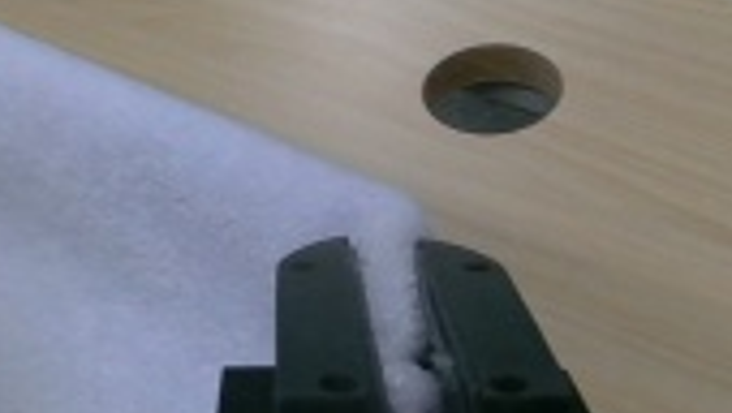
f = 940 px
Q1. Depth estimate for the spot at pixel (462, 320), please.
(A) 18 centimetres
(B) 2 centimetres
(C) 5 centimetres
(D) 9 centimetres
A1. D

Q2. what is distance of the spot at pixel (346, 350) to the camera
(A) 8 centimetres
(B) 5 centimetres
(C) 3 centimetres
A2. A

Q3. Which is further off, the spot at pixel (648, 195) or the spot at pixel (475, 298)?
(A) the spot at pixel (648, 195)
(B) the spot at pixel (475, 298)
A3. A

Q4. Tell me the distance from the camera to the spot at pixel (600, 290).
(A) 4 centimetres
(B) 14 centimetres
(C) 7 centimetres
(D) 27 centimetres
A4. D

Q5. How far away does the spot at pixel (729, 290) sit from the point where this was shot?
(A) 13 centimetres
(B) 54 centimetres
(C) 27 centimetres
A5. C

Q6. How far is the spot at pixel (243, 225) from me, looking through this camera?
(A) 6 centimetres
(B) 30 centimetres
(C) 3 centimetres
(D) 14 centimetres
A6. D

